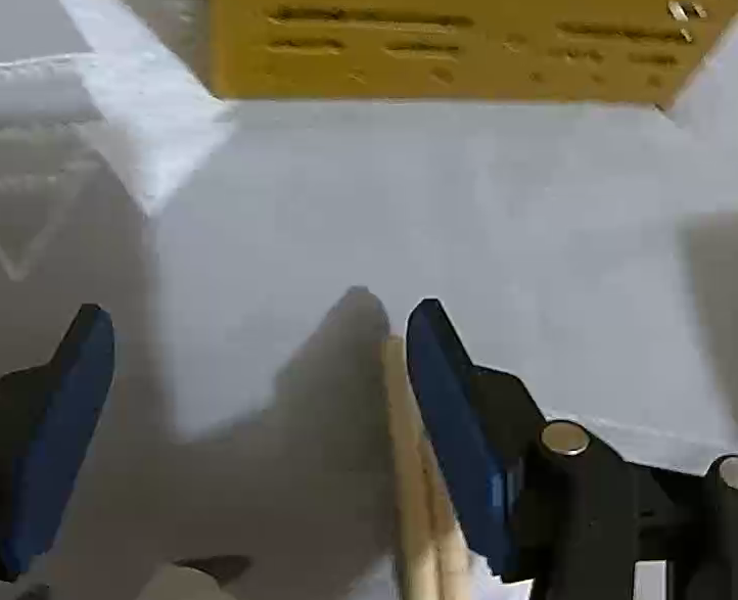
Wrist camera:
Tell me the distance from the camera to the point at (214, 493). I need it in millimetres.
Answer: 126 millimeters
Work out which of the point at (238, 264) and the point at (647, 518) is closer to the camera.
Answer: The point at (647, 518)
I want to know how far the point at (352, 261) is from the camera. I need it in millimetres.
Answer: 147 millimeters
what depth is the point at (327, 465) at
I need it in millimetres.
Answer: 132 millimeters
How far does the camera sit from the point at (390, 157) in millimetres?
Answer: 159 millimeters
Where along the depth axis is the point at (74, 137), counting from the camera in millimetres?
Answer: 141 millimeters
